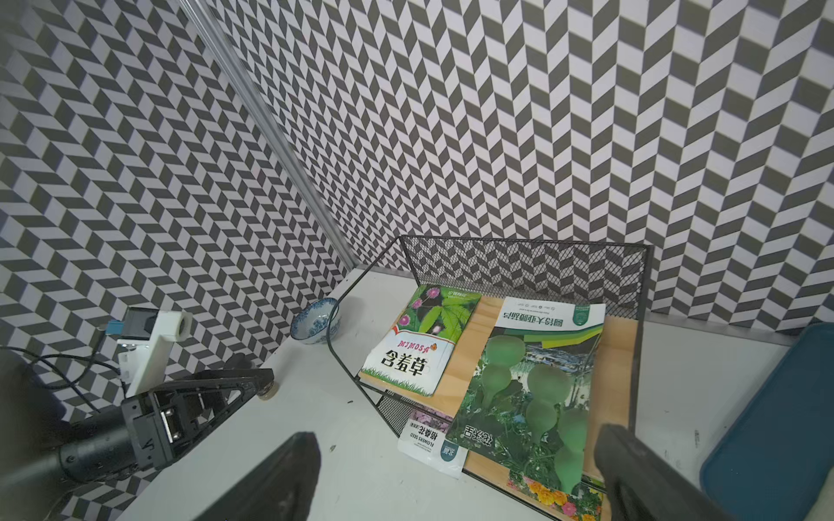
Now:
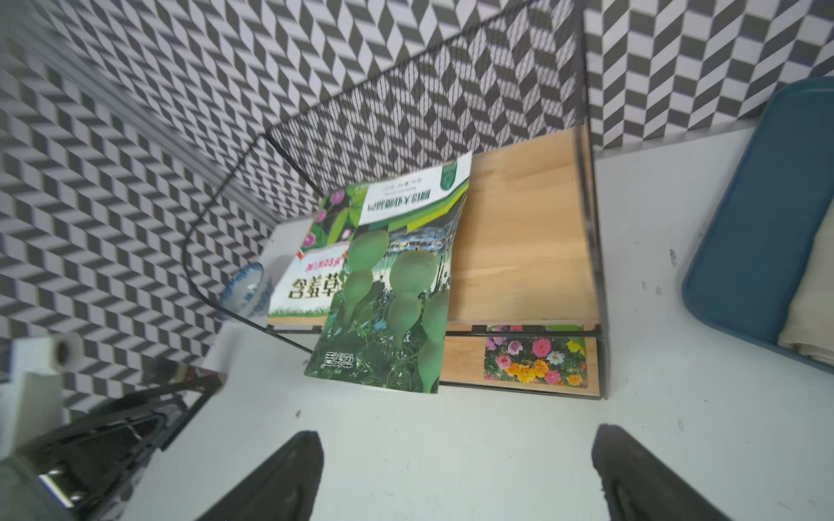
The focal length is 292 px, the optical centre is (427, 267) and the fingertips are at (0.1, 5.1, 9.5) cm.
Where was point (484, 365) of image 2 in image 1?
[509, 472]
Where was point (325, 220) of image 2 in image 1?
[420, 309]
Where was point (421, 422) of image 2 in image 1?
[435, 498]
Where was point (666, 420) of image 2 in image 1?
out of view
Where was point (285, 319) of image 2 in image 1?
[373, 379]
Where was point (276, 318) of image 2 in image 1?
[366, 375]
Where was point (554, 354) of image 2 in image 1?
[577, 490]
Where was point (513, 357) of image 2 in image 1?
[538, 477]
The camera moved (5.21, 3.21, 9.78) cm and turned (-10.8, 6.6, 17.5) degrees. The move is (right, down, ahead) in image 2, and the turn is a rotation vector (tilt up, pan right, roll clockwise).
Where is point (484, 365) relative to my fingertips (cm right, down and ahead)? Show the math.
Same point in image 1: (509, 472)
Lens distortion: small, but non-square pixels can throw off triangulation
Depth ≈ 33.1 cm
Right of the camera ≈ 6.4 cm
Down from the camera ≈ 10.3 cm
From the fingertips = (right, down, depth) - fingertips = (6.4, 10.3, 33.1) - (0.1, 5.1, 9.5) = (6.3, 5.2, 23.6) cm
Would closing now pinch that exact spot? no
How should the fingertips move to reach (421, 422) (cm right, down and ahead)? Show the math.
Same point in image 1: (435, 498)
Lens distortion: small, but non-square pixels can throw off triangulation
Depth ≈ 33.5 cm
Right of the camera ≈ -0.7 cm
Down from the camera ≈ 16.6 cm
From the fingertips = (right, down, depth) - fingertips = (-0.7, 16.6, 33.5) - (0.1, 5.1, 9.5) = (-0.8, 11.5, 24.0) cm
Would closing now pinch that exact spot? no
